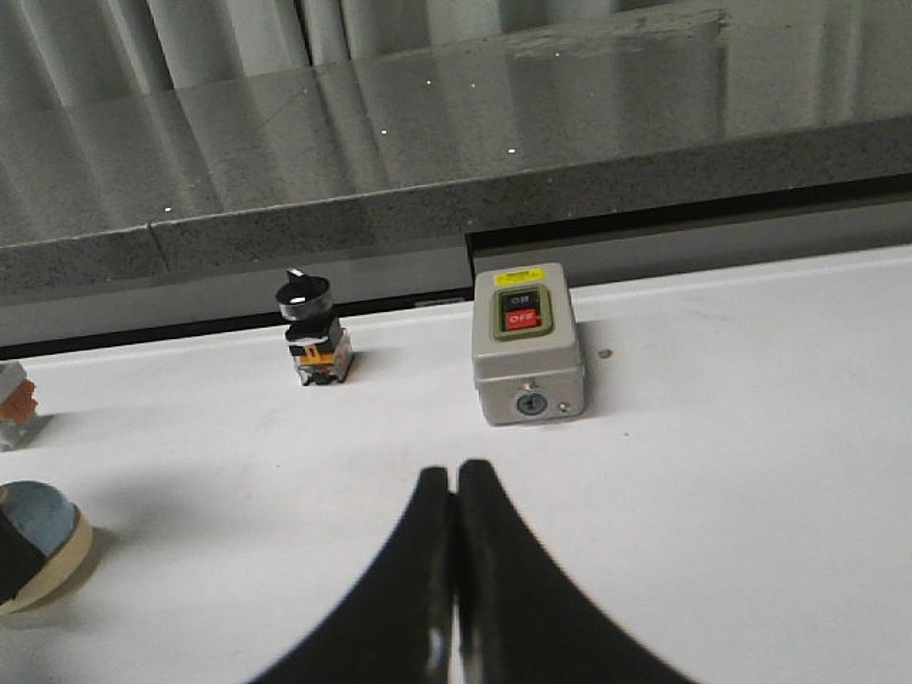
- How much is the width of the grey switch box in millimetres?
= 56
